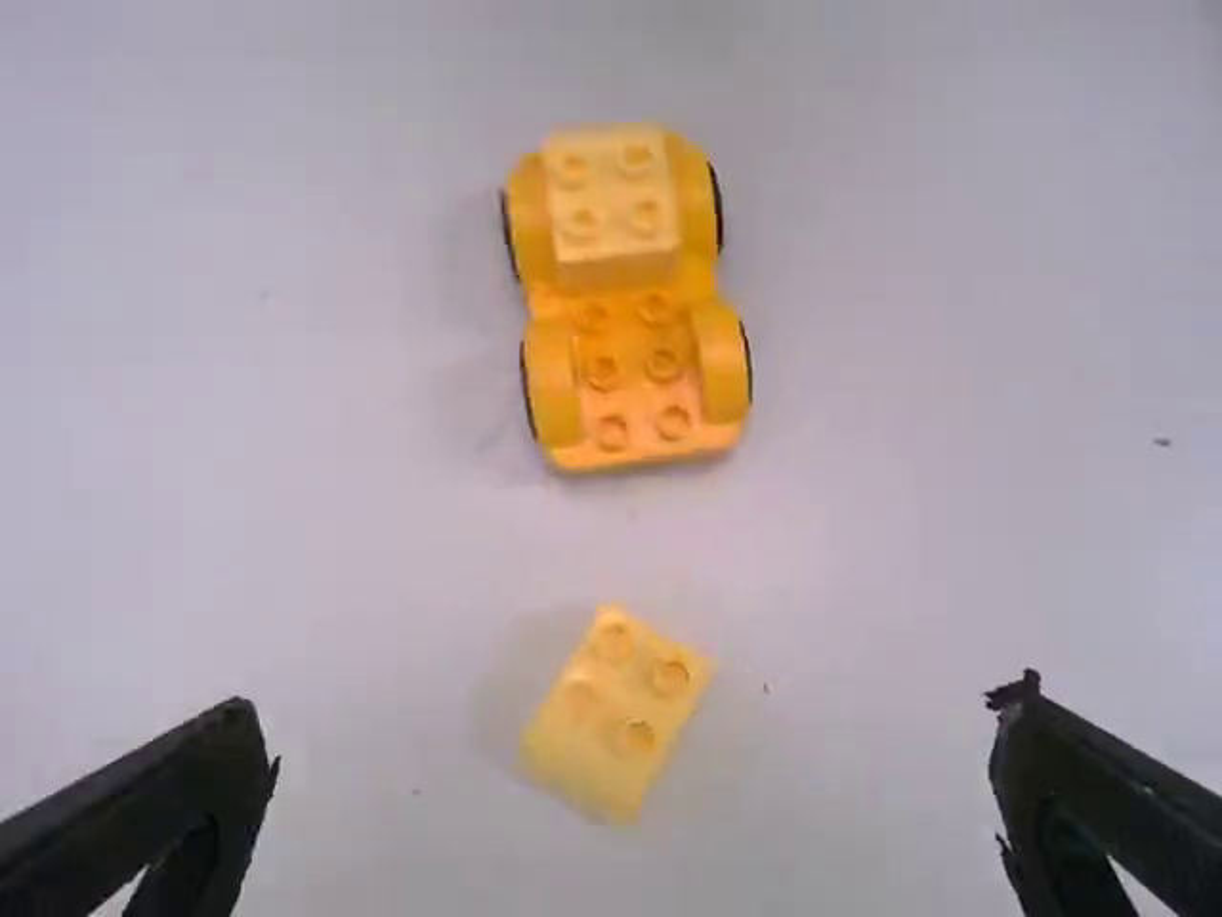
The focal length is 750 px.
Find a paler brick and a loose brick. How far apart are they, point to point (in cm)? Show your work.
Paler brick: pixel (611, 201), depth ≈ 19.1 cm
Loose brick: pixel (615, 715), depth ≈ 18.0 cm
Offset in the image plane ≈ 12.8 cm
Depth offset = 19.1 - 18.0 = 1.1 cm
Straight-line distance = sqrt(offset in the image plane^2 + depth offset^2) = sqrt(12.8^2 + 1.1^2) = 12.8 cm
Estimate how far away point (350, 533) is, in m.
0.211
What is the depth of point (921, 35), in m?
0.247
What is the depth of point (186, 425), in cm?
22.0
